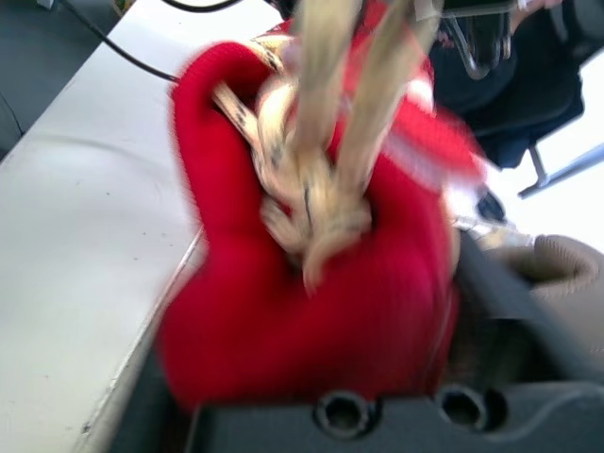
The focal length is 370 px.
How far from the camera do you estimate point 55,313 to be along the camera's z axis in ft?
0.89

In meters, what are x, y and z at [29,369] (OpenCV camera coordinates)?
(-0.186, 0.098, 0.249)

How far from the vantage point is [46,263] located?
28.0 centimetres

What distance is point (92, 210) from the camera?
316mm

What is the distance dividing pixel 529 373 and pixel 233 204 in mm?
61

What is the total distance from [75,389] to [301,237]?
0.28 meters

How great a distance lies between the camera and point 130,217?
0.33 metres

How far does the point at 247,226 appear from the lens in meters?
0.06

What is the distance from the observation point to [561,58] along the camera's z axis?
2.823 ft

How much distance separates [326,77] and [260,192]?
0.02 m

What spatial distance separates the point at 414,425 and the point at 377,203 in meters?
0.03

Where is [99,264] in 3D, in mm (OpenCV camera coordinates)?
(-167, 31, 301)

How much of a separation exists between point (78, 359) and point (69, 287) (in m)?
0.06

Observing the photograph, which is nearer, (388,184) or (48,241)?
(388,184)

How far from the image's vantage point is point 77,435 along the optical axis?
248 mm

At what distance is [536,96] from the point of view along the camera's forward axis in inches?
35.22

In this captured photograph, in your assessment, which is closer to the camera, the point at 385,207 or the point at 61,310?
the point at 385,207

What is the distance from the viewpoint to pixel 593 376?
0.200 ft

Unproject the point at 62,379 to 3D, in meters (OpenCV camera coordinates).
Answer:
(-0.169, 0.108, 0.256)
